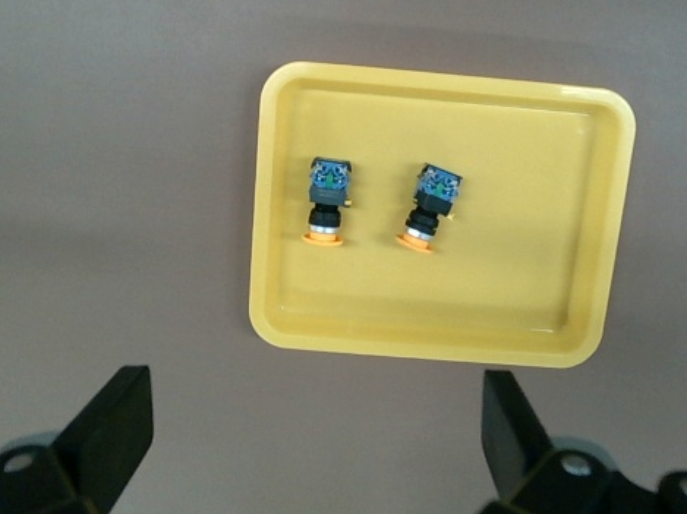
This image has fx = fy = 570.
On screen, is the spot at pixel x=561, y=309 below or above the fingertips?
In the picture, the spot at pixel x=561, y=309 is above the fingertips.
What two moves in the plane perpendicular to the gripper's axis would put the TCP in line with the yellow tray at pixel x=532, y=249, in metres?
You'd move 0.180 metres to the right and 0.054 metres down.
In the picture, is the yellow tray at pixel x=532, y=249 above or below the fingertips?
In the picture, the yellow tray at pixel x=532, y=249 is above the fingertips.
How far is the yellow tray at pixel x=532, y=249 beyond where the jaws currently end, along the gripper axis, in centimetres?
It's 37.8 centimetres.
